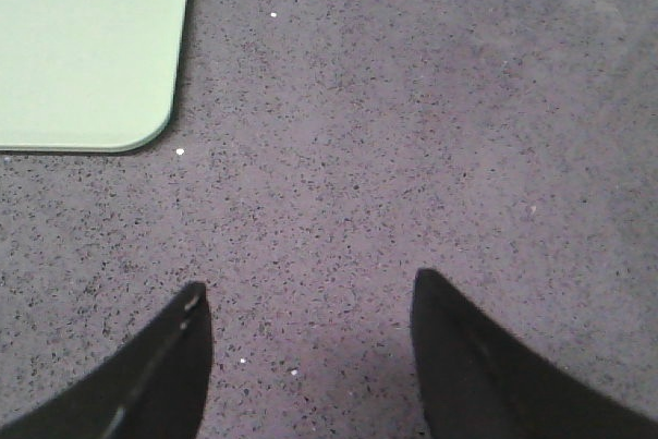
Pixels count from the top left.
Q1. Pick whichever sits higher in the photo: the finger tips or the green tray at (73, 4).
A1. The green tray at (73, 4).

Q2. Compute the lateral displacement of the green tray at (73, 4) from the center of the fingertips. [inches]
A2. Left 7.2 inches.

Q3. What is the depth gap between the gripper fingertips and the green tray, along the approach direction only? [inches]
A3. 13.1 inches.

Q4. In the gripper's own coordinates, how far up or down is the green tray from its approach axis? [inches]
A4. Up 1.7 inches.

